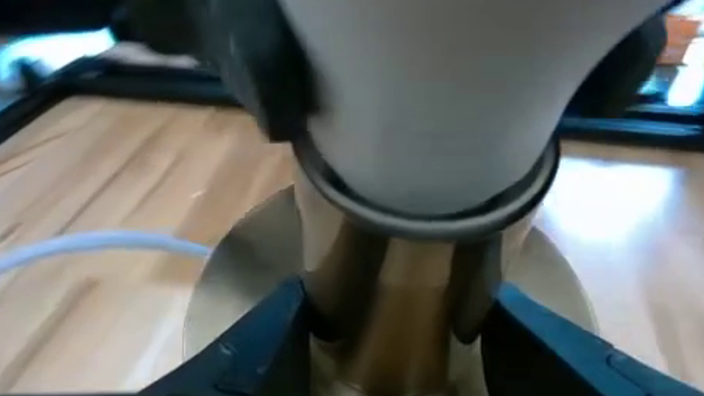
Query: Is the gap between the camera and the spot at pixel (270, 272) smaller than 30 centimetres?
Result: Yes
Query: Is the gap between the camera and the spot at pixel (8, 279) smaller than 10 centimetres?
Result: No
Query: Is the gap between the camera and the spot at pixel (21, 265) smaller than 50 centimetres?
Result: Yes
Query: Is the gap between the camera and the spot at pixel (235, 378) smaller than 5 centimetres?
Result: No
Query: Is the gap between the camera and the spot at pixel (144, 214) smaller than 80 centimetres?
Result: Yes
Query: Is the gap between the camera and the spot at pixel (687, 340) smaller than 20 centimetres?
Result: No
